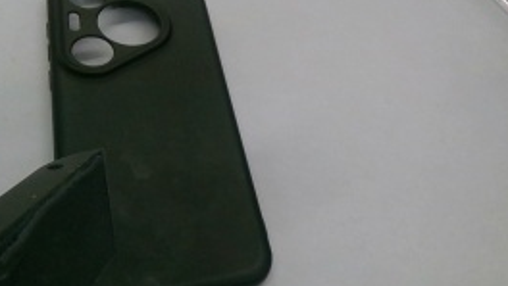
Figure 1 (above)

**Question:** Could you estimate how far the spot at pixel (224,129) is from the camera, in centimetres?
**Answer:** 19 cm.

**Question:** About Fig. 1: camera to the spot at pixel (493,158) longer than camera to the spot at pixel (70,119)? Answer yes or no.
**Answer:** Yes.

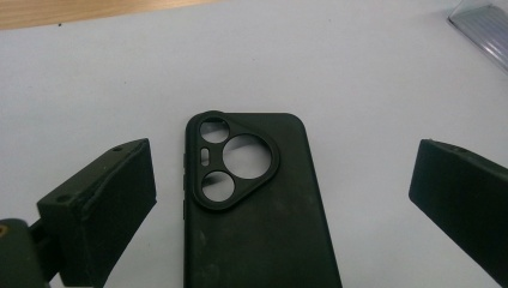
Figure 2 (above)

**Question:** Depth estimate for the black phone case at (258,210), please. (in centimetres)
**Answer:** 14 cm.

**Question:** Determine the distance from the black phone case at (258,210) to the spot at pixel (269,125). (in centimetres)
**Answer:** 6 cm.

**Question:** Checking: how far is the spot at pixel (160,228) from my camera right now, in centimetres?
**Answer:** 14 cm.

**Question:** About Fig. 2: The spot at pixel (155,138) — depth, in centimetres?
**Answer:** 16 cm.

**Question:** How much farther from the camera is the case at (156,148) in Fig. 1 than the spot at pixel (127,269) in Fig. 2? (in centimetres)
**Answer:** 5 cm.

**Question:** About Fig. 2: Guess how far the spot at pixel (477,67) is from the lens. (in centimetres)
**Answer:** 25 cm.

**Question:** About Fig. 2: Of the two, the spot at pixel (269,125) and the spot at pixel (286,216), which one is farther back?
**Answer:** The spot at pixel (269,125).

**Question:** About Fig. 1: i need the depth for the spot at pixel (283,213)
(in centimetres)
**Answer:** 19 cm.

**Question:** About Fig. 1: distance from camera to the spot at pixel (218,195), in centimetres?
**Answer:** 17 cm.

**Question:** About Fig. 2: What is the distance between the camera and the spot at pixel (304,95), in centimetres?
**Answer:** 20 cm.

